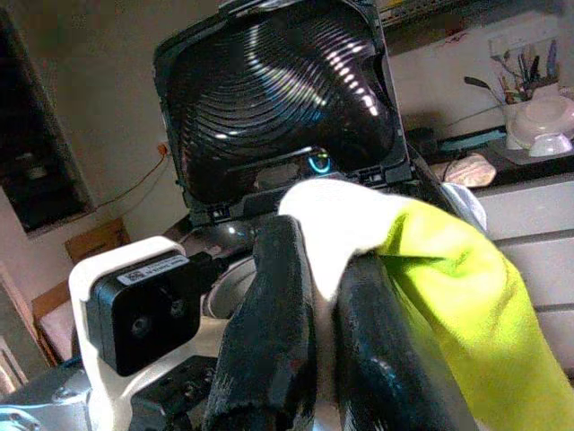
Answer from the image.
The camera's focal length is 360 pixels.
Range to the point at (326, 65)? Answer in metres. about 0.701 metres
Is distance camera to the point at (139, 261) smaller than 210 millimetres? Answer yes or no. yes
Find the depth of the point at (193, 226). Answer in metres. about 0.916 metres
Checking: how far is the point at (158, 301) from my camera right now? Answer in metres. about 0.141 metres
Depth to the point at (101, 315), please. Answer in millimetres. about 129 millimetres
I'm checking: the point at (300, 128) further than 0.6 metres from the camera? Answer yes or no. yes
